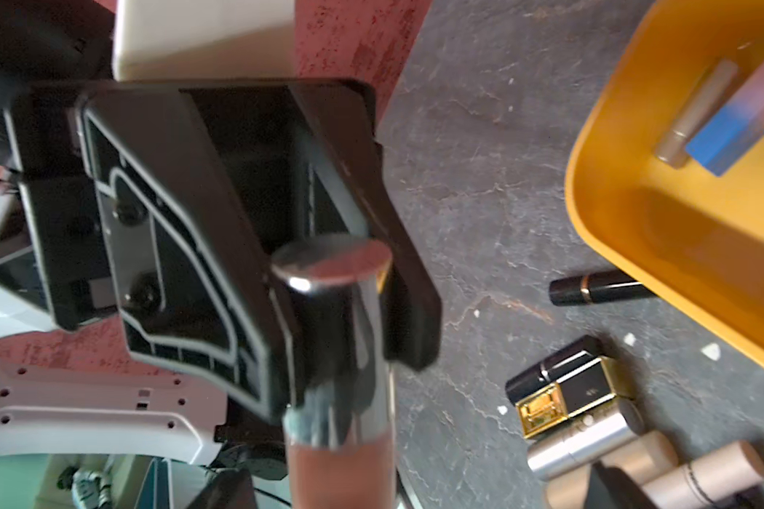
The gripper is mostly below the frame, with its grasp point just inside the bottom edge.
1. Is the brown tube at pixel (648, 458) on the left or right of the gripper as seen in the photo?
Right.
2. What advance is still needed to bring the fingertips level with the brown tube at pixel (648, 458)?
12.4 cm.
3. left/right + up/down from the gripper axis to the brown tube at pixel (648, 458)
12.8 cm right / 14.2 cm down.
